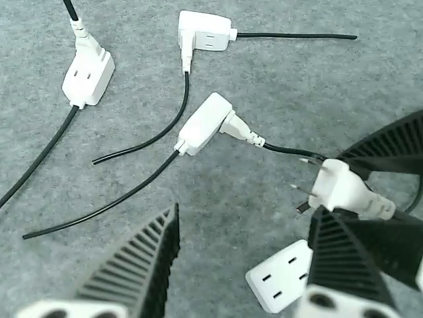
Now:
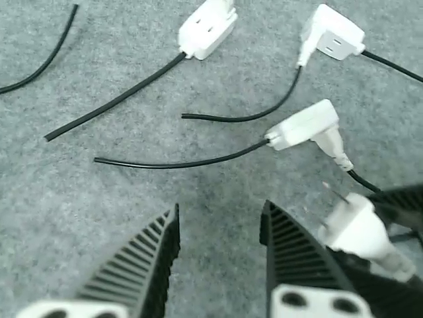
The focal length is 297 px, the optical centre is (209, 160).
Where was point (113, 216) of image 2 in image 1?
[60, 281]
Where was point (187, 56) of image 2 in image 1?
[79, 107]
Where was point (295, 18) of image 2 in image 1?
[170, 31]
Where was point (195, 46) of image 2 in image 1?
[83, 95]
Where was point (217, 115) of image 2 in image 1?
[127, 147]
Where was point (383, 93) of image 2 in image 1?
[274, 62]
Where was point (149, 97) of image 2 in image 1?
[57, 158]
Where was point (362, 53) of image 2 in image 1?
[238, 37]
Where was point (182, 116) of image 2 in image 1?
[94, 163]
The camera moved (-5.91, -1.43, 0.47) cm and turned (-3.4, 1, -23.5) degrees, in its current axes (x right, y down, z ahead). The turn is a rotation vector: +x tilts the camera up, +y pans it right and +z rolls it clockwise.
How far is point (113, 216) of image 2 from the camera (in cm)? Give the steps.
Match in image 1: (60, 281)
Lens distortion: small
With the camera's turn undone = (60, 281) rotated by (3.4, -1, 23.5) degrees = (24, 193)
Parallax in x = 24 − 113 = -89 px
Pixels from centre = 24 − 209 = -185 px
Depth = (focal length × move right − pixels from centre × move ahead) / parallax = (297 × (-5.91) − (-185) × 0.47) / (-89) = (-1755.27 − (-86.95)) / (-89) = -1668.32 / (-89) = 18.7 cm
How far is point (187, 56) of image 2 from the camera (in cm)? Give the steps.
Match in image 1: (79, 107)
Lens distortion: small
With the camera's turn undone = (79, 107) rotated by (3.4, -1, 23.5) degrees = (107, 39)
Parallax in x = 107 − 187 = -80 px
Pixels from centre = 107 − 209 = -102 px
Depth = (focal length × move right − pixels from centre × move ahead) / parallax = (297 × (-5.91) − (-102) × 0.47) / (-80) = (-1755.27 − (-47.94)) / (-80) = -1707.33 / (-80) = 21.3 cm
